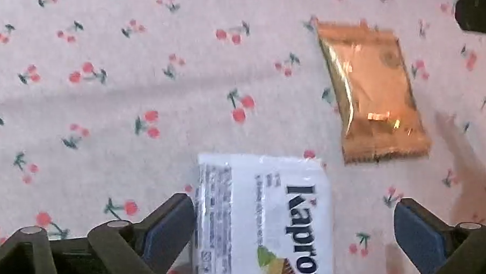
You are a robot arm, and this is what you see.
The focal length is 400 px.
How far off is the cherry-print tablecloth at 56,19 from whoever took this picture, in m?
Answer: 0.185 metres.
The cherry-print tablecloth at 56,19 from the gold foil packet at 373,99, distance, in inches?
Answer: 6.9 inches.
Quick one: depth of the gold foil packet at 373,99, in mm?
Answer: 208 millimetres.
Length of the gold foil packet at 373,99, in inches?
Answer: 3.1 inches.
